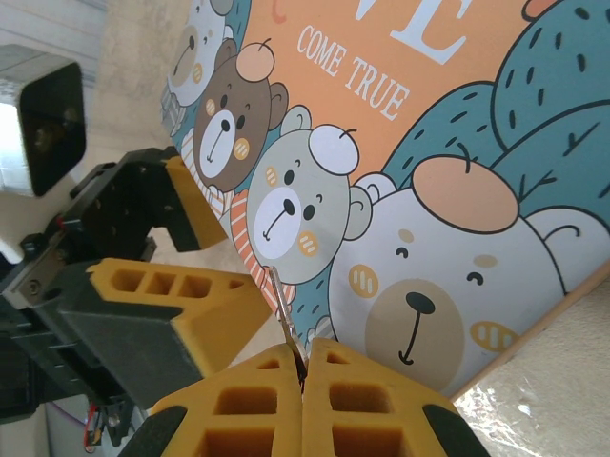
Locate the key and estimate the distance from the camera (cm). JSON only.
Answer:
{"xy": [283, 307], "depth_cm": 10.3}

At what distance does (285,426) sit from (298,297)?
0.146ft

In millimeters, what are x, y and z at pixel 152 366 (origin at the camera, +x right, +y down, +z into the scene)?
(-52, 47, 125)

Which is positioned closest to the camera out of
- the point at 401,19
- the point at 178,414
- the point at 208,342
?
the point at 178,414

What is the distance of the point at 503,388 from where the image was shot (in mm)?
131

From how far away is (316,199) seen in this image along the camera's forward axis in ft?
0.32

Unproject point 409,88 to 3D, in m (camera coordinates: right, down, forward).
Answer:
(0.022, -0.030, 0.080)

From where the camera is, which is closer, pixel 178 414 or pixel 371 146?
pixel 178 414

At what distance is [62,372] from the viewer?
0.14 m

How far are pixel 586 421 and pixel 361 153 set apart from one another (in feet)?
0.36

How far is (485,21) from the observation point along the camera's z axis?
69mm

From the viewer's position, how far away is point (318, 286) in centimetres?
9.6

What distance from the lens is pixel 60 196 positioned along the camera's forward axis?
17.1cm

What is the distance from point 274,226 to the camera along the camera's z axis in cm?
11.1

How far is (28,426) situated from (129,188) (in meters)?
0.71

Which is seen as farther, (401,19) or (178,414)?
(401,19)

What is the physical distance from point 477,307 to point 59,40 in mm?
695

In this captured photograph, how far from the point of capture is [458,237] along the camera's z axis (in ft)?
0.23
